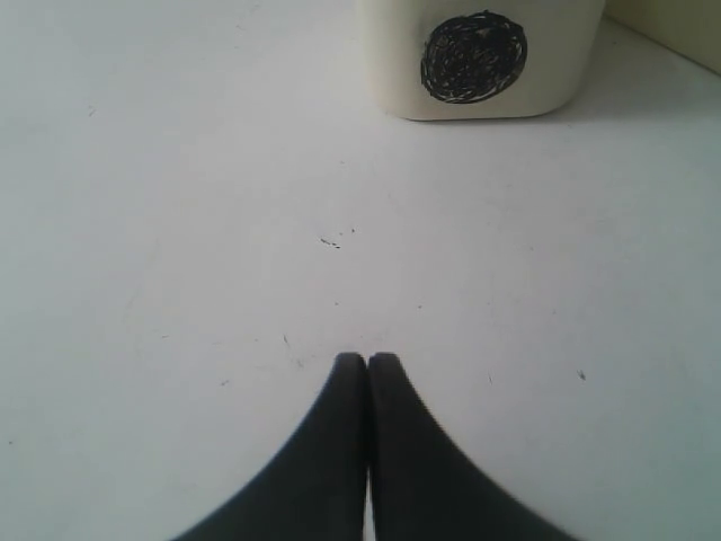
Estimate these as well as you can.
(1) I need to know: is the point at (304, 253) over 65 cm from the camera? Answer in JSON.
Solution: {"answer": false}
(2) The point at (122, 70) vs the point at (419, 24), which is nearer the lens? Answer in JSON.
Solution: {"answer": "point at (419, 24)"}
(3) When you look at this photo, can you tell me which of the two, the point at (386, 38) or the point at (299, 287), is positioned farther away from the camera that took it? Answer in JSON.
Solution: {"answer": "point at (386, 38)"}
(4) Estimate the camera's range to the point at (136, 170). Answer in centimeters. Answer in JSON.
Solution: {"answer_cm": 37.9}
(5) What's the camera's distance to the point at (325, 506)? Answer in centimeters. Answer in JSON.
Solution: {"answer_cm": 6.5}
